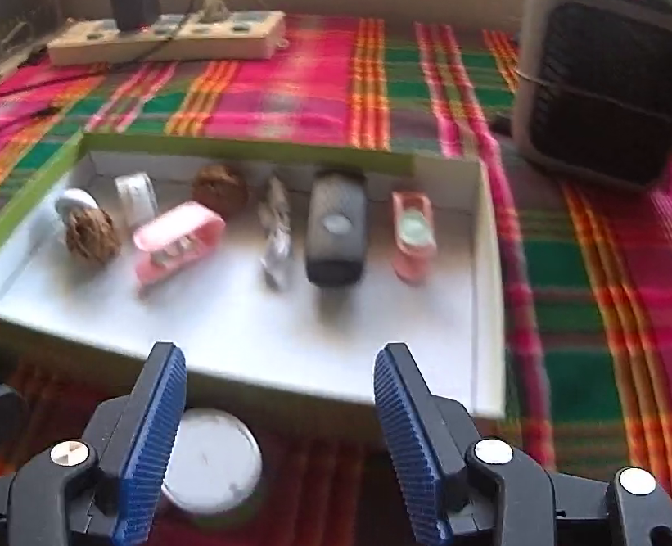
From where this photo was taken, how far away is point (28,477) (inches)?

Approximately 2.5 inches.

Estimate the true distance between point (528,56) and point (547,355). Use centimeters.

~17.5 centimeters

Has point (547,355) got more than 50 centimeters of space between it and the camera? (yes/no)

no

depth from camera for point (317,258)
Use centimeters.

The camera is 22.2 centimeters from point (317,258).

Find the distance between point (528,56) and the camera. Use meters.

Estimated at 0.267 meters.

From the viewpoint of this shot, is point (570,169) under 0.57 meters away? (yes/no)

yes

